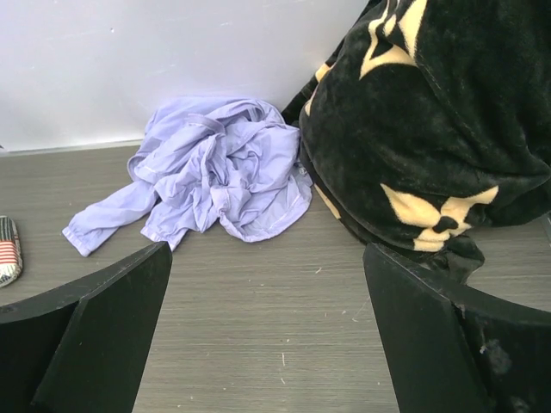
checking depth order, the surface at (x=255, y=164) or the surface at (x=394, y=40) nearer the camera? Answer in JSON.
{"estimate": "surface at (x=394, y=40)"}
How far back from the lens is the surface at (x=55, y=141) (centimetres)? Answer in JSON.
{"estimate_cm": 80.4}
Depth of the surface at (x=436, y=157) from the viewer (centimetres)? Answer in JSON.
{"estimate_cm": 37.3}
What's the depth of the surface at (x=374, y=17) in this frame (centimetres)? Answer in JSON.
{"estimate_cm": 42.0}
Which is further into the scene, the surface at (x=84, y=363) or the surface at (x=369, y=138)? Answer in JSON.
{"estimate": "surface at (x=369, y=138)"}
